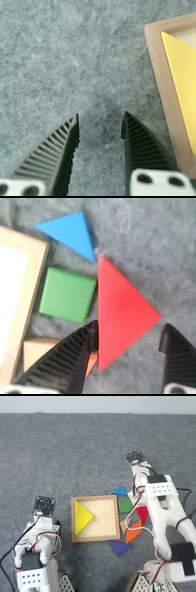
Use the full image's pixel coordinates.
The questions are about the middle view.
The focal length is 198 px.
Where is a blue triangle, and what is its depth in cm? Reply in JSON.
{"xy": [69, 232], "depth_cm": 13.2}
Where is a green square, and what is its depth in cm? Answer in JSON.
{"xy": [67, 294], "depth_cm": 14.4}
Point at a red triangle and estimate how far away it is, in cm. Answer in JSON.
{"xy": [121, 306], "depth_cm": 14.9}
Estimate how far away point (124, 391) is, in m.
0.177
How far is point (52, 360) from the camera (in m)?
0.090
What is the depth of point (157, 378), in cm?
17.4
